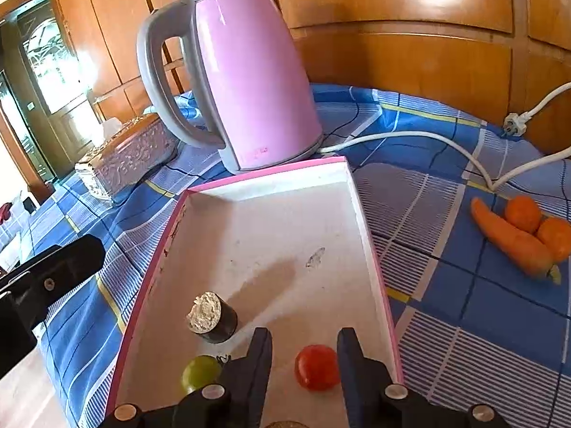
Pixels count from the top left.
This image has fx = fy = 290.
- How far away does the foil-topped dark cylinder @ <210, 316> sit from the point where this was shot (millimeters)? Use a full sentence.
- The foil-topped dark cylinder @ <210, 316> lies at roughly 193 millimeters from the camera.
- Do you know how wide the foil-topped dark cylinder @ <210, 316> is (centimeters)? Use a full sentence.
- The span of the foil-topped dark cylinder @ <210, 316> from edge to edge is 3.6 centimeters.
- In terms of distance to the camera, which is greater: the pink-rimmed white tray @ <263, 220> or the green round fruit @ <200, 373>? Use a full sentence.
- Between the pink-rimmed white tray @ <263, 220> and the green round fruit @ <200, 373>, the one lying at greater depth is the pink-rimmed white tray.
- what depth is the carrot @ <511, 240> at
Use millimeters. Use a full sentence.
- The estimated depth of the carrot @ <511, 240> from the camera is 198 millimeters.
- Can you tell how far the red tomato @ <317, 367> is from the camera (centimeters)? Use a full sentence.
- The red tomato @ <317, 367> sits 15.7 centimeters from the camera.
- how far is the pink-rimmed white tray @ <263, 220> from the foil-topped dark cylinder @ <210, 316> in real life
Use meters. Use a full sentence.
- In the real scene, the foil-topped dark cylinder @ <210, 316> and the pink-rimmed white tray @ <263, 220> are separated by 0.124 meters, point to point.
